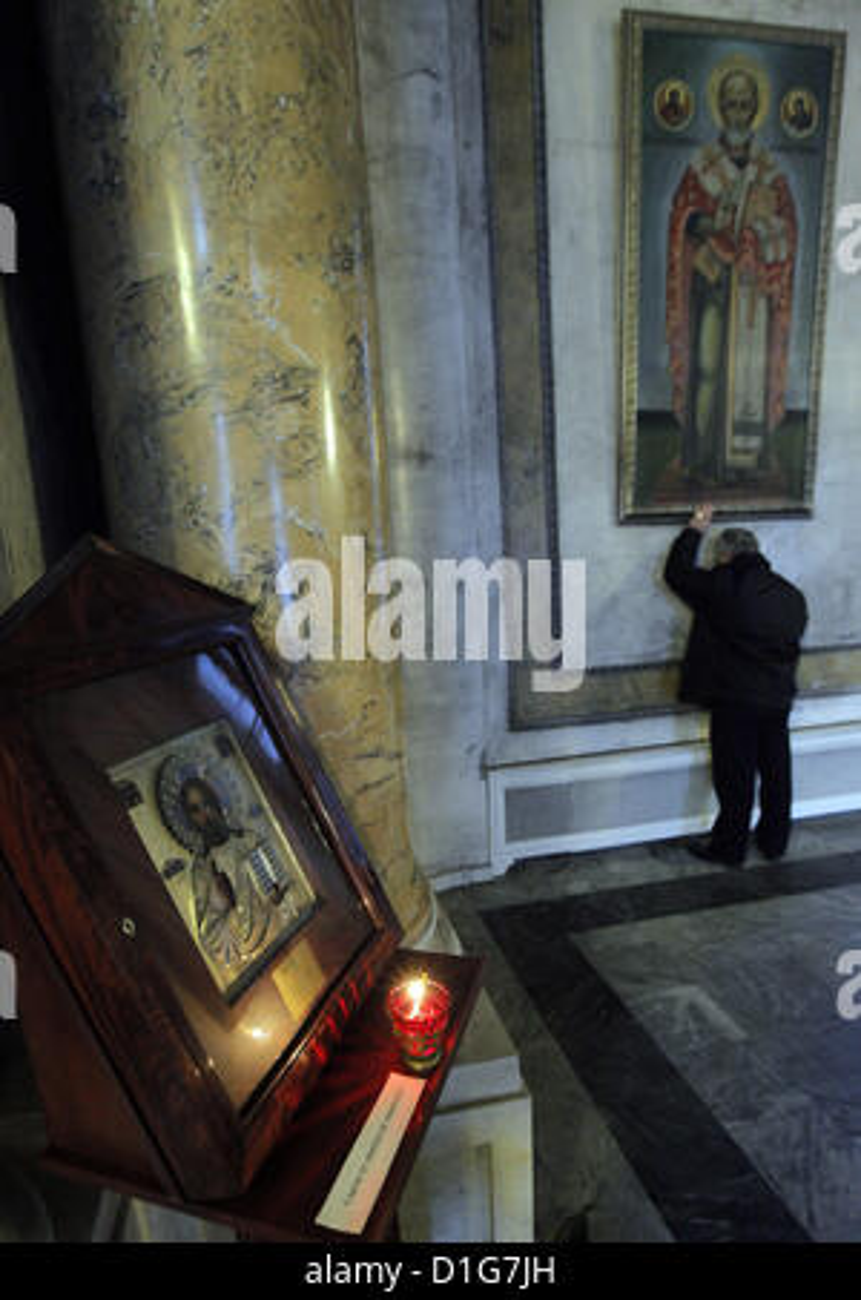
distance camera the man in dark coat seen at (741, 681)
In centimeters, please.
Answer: It's roughly 411.7 centimeters from the lens.
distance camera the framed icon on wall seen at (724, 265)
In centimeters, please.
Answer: It's roughly 405.8 centimeters from the lens.
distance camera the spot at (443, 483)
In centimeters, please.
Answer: It's roughly 376.0 centimeters from the lens.
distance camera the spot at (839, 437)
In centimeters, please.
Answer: It's roughly 439.3 centimeters from the lens.
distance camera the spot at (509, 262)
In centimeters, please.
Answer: It's roughly 377.0 centimeters from the lens.
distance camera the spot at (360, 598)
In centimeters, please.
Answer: It's roughly 200.0 centimeters from the lens.
